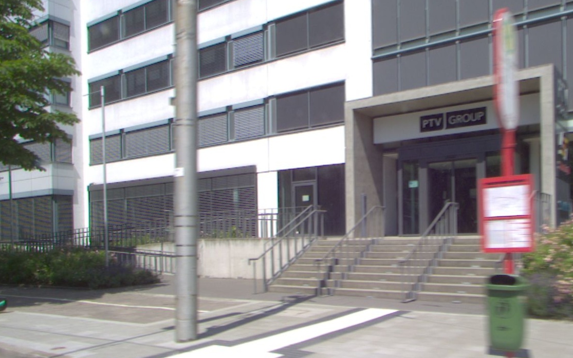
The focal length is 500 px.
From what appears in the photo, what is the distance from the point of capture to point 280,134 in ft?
72.1

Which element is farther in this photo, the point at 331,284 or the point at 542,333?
the point at 331,284

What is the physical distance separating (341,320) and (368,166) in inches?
360

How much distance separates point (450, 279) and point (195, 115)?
20.7 ft

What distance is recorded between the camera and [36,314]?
1115 centimetres

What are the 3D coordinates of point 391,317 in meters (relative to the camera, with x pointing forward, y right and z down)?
(8.43, 1.81, 2.29)

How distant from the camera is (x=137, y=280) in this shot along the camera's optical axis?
1632cm

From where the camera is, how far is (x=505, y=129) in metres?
4.86

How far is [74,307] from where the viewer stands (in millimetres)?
11902

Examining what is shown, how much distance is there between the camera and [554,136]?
40.8 ft

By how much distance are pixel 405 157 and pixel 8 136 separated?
10814 millimetres

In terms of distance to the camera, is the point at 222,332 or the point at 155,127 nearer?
the point at 222,332

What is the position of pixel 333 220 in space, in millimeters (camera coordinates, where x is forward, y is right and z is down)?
(24976, 2370, 1971)

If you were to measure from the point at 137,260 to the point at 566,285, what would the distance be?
665 inches

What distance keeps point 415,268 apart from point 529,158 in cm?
750

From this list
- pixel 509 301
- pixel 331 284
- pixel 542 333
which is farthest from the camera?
pixel 331 284

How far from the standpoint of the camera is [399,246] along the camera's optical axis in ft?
41.7

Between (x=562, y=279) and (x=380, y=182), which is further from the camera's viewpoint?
(x=380, y=182)

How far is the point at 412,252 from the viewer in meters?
10.4

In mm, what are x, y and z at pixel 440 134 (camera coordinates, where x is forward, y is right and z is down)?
(15687, 4855, -1364)

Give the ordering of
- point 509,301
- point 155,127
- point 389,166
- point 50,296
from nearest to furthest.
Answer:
point 509,301, point 50,296, point 389,166, point 155,127

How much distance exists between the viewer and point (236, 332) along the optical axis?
25.5ft

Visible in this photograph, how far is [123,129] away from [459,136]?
19371mm
